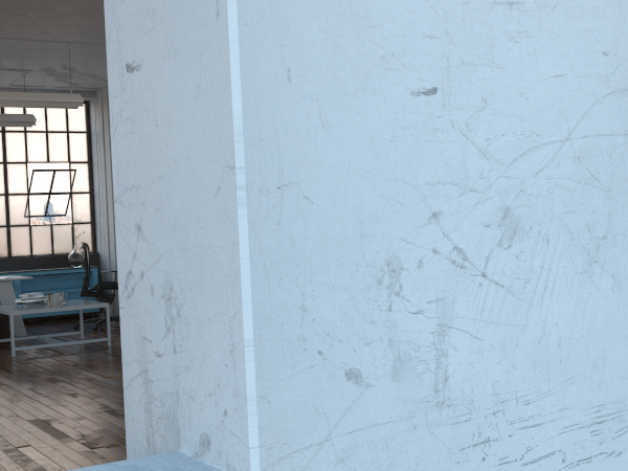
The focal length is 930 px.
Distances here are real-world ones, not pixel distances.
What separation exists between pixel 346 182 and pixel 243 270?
1.65 ft

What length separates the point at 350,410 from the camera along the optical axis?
136 centimetres

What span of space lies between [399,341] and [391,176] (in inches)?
9.9

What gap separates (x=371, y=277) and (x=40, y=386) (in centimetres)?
631

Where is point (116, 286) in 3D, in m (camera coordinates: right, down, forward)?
(-2.43, 0.63, 11.47)

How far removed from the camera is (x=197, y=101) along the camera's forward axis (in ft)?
3.13

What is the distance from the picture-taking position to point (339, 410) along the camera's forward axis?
1352 mm

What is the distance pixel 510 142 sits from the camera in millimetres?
1529

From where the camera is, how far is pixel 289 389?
1.31m

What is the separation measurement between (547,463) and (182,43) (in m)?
0.98

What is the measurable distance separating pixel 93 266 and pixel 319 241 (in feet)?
40.3

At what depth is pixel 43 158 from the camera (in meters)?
13.5

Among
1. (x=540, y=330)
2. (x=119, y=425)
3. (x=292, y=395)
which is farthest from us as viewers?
(x=119, y=425)

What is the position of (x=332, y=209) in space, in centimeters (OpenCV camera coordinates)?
(3, -4, 135)

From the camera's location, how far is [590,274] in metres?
1.62

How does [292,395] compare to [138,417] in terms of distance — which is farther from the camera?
[292,395]

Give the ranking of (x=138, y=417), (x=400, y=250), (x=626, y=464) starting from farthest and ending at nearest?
(x=626, y=464)
(x=400, y=250)
(x=138, y=417)

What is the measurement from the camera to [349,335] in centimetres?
136

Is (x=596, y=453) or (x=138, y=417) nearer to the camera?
(x=138, y=417)

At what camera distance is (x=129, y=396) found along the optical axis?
118 cm

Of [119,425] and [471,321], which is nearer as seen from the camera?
[471,321]

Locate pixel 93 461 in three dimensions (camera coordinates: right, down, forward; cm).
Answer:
(-111, 114, 471)

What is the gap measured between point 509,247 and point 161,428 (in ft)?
2.29
